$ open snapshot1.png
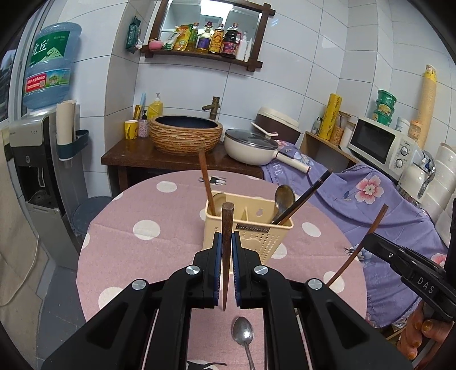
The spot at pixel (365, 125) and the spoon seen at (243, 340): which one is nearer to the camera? the spoon seen at (243, 340)
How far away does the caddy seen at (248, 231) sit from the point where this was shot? 26.6 centimetres
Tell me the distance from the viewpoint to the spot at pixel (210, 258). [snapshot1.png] 9.2 centimetres
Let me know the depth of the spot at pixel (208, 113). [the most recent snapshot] 108.5 centimetres
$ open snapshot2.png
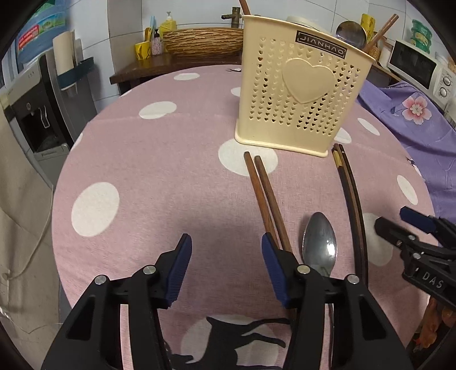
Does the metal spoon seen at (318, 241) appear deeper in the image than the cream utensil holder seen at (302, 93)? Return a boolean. false
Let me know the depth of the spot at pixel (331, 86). 13.3 centimetres
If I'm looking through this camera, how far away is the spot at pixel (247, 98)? 16.8 centimetres
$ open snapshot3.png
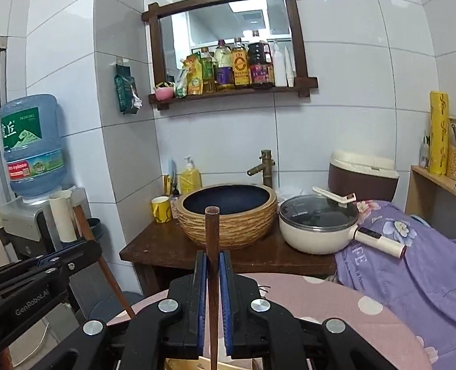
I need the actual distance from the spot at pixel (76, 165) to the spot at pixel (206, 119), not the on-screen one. 62.8 centimetres
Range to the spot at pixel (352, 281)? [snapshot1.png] 34.4 centimetres
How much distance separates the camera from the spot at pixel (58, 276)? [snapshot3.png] 10.0 centimetres
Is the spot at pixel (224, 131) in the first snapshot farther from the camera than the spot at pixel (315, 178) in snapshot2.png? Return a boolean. true
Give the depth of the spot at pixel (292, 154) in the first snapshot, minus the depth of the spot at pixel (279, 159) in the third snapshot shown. -26.2 centimetres
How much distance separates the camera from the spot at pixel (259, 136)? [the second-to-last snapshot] 20.7 centimetres
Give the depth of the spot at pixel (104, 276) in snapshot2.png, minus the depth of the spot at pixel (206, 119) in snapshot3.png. -106.6 centimetres
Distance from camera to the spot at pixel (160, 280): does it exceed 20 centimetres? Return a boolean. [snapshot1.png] true
